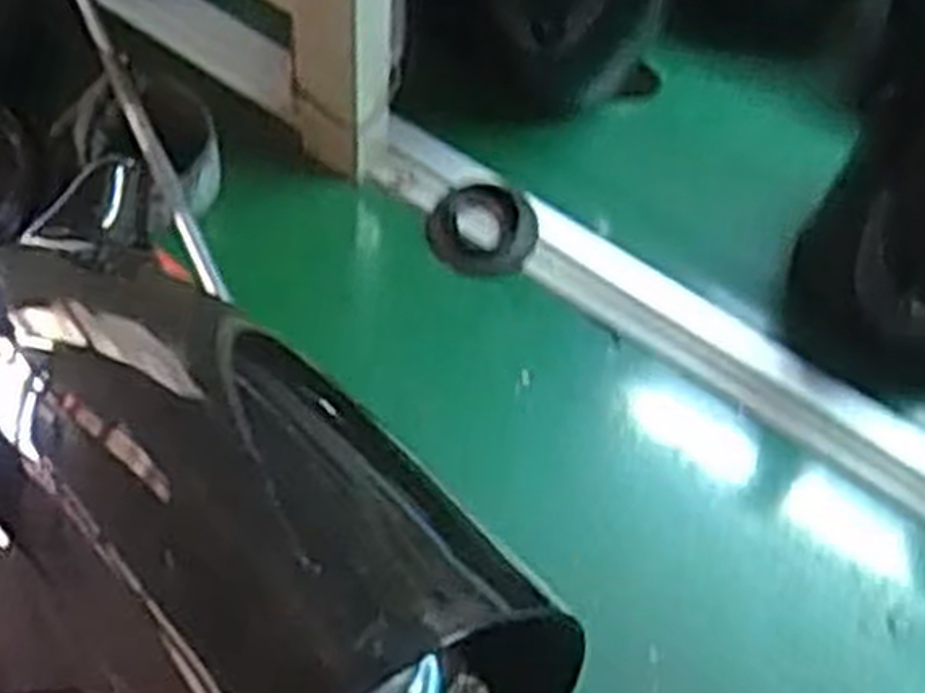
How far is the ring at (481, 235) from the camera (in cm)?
71.5
